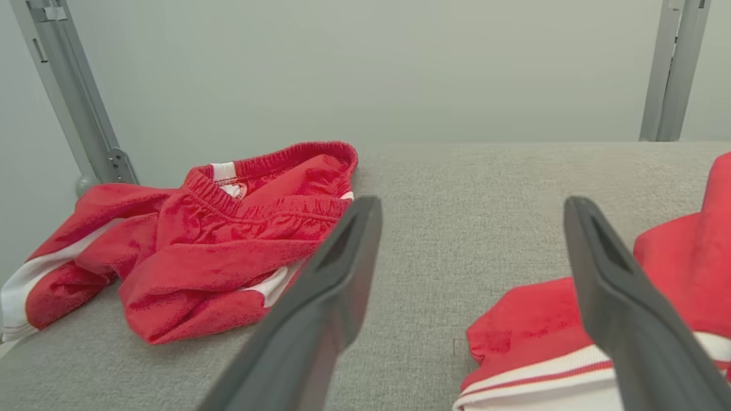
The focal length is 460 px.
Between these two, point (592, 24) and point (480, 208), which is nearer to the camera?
point (480, 208)

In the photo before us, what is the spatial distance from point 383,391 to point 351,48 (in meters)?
0.63

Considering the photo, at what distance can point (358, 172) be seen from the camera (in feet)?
1.50

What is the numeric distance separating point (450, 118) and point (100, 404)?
0.64m

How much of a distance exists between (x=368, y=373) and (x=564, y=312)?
110 millimetres

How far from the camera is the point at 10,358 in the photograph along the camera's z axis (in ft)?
1.08

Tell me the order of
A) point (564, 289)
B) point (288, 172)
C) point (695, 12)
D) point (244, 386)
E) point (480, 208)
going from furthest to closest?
point (695, 12) → point (288, 172) → point (480, 208) → point (564, 289) → point (244, 386)

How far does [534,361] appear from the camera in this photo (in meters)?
0.19

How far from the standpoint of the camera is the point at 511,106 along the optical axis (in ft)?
2.46

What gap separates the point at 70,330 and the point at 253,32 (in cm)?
57.2

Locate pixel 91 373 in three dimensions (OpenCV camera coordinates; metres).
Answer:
(-0.155, 0.097, 0.295)

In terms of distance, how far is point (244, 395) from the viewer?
6.7 cm

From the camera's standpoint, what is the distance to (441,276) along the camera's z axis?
30.6cm

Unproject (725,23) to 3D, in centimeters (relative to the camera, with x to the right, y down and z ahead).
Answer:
(56.0, -28.7, 61.4)

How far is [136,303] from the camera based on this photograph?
0.28m

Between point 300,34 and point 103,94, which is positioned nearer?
point 300,34

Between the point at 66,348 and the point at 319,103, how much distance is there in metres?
0.57

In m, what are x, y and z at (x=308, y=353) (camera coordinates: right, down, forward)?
(-0.008, 0.023, 0.074)

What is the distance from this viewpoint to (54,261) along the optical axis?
344 mm

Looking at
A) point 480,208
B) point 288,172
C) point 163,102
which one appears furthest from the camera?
point 163,102

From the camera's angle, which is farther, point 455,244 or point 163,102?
point 163,102

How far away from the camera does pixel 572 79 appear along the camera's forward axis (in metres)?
0.71

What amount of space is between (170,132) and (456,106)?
0.52m
